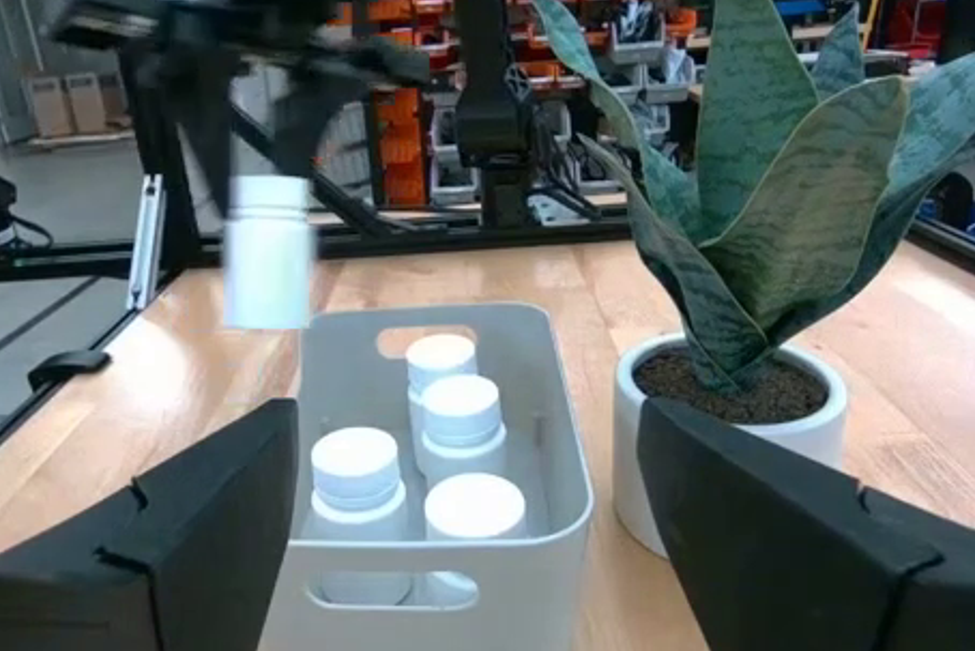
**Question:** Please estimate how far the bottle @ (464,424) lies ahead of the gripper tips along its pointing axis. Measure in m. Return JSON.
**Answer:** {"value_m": 0.176}

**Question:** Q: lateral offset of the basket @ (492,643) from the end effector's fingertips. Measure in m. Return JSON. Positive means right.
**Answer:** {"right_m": 0.022}

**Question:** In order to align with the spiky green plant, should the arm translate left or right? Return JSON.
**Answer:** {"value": "right"}

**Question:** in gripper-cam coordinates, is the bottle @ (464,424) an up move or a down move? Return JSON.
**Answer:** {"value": "down"}

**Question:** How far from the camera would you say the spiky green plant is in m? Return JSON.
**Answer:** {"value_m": 0.234}

